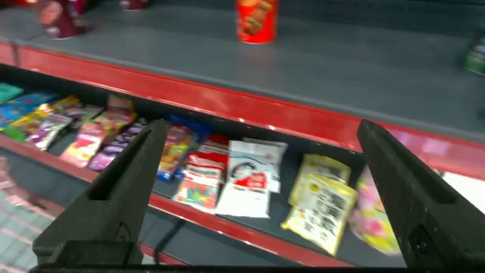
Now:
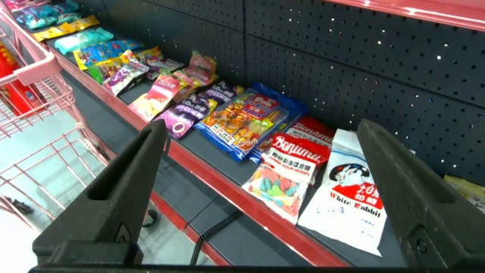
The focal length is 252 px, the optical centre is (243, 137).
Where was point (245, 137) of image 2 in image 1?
[168, 161]
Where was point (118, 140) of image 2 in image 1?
[50, 189]
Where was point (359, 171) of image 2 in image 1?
[248, 167]
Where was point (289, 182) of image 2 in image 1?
[205, 186]
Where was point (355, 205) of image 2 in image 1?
[249, 190]
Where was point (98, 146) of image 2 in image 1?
[29, 199]
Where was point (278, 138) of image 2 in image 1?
[191, 156]
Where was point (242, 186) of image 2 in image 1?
[172, 198]
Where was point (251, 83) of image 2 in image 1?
[166, 115]
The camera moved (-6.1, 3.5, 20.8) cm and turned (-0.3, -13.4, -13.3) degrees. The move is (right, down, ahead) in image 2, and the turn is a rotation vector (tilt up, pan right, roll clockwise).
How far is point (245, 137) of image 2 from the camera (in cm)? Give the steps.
In image 1: (168, 161)
Lens distortion: small
Without the rotation = (168, 161) rotated by (0.3, 13.4, 13.3) degrees = (225, 148)
Parallax in x = 225 - 245 = -20 px
Pixels from centre = 225 - 243 = -18 px
Depth = (focal length × move right - pixels from centre × move ahead) / parallax = (252 × (-6.1) - (-18) × 20.8) / (-20) = (-1537.2 - (-374.4)) / (-20) = -1162.8 / (-20) = 58.1 cm
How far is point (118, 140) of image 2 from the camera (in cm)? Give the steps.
In image 1: (50, 189)
Lens distortion: small
Without the rotation = (50, 189) rotated by (0.3, 13.4, 13.3) degrees = (125, 147)
Parallax in x = 125 - 118 = 7 px, too small to triangulate
Estimated depth ≈ 115.6 cm
